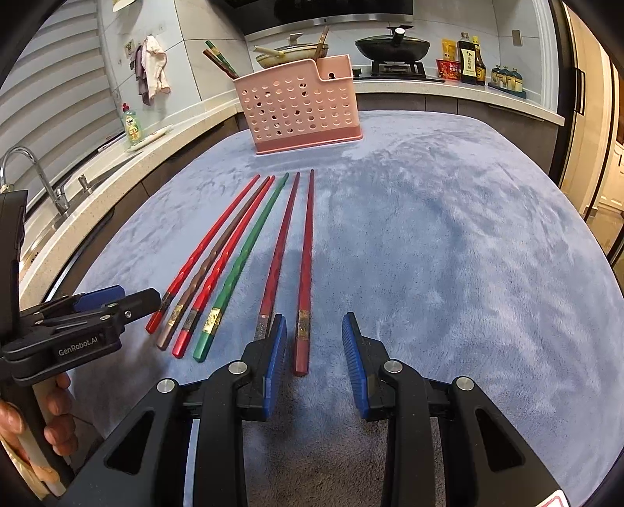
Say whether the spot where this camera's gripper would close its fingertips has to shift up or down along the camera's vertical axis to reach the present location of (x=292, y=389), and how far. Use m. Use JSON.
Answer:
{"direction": "down", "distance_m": 0.031}

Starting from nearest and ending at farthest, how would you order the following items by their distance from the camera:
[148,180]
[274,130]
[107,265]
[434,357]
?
[434,357]
[107,265]
[274,130]
[148,180]

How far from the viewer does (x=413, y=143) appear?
30.5 cm

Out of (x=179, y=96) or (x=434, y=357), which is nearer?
(x=434, y=357)

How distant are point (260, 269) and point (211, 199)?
6.79 inches

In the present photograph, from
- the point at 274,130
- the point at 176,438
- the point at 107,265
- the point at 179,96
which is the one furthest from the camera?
the point at 179,96

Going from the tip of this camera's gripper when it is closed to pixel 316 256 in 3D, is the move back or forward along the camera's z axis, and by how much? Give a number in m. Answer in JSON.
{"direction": "forward", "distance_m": 0.052}

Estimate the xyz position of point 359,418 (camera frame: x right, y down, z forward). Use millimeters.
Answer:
(22, 76, 99)

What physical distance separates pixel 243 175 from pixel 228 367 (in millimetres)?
308

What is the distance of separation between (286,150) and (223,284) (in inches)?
10.85

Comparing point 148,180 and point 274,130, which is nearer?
point 274,130

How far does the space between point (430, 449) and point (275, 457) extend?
0.084m

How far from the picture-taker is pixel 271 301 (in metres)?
0.157

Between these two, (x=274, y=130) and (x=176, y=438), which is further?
(x=274, y=130)

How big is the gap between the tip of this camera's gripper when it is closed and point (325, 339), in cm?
1.1

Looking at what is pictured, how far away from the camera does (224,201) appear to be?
11.15 inches

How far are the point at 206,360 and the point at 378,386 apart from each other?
11.4 cm

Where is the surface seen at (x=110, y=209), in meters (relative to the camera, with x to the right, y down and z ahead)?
(-0.405, -0.105, 0.347)

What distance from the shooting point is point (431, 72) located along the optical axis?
0.866m

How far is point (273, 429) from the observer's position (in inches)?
3.99

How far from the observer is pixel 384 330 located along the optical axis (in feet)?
0.425

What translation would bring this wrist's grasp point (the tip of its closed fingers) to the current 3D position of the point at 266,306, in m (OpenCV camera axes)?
(-0.032, -0.008, 0.025)

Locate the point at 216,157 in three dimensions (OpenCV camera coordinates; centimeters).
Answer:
(-20.2, -21.8, 44.2)

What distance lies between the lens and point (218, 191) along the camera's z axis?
0.311 metres

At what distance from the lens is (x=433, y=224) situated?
17.9 cm

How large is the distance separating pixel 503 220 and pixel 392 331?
0.504ft

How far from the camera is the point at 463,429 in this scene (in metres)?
0.046
